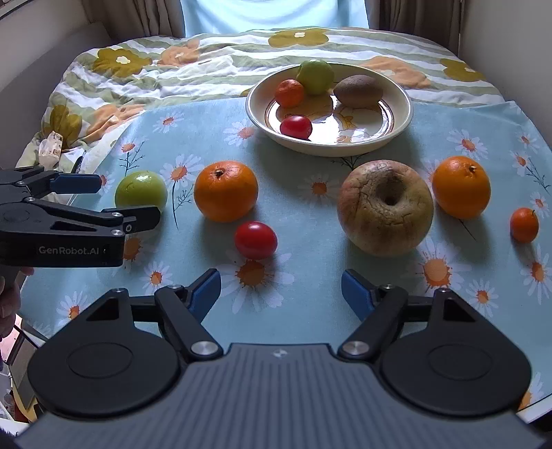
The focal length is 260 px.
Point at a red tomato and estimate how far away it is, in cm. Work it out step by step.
Location: (255, 240)
Endpoints: (234, 242), (276, 238)
Span in the image = sqrt((276 - 234)**2 + (242 - 238)**2) = 42 px
True span ~ 3.2 cm
Depth = focal length * true span / span in the image = 260 * 3.2 / 42 = 19.8 cm
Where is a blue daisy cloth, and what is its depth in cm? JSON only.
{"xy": [286, 298], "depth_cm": 18.7}
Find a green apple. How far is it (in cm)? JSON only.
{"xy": [315, 74], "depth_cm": 29.5}
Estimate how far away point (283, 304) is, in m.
0.18
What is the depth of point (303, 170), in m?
0.26
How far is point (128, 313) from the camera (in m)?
0.07
